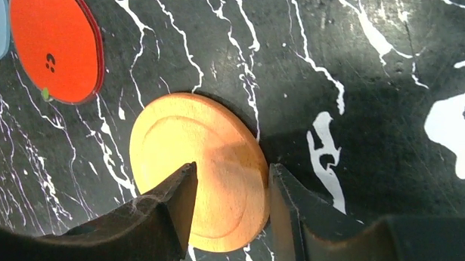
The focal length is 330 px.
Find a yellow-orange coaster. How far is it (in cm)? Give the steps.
Position in the image: (187, 130)
Opposite edges: (145, 109), (261, 230)
Size in the image = √((261 − 145)² + (230 − 109)²) = 168 px
Actual size ≈ 8.8 cm
Depth = focal length × actual size / size in the image = 330 × 8.8 / 168 = 17.3 cm
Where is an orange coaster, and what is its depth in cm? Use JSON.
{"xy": [54, 27], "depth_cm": 19.6}
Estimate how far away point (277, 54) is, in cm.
13.4
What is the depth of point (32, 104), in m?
0.242
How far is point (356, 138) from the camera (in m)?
0.130
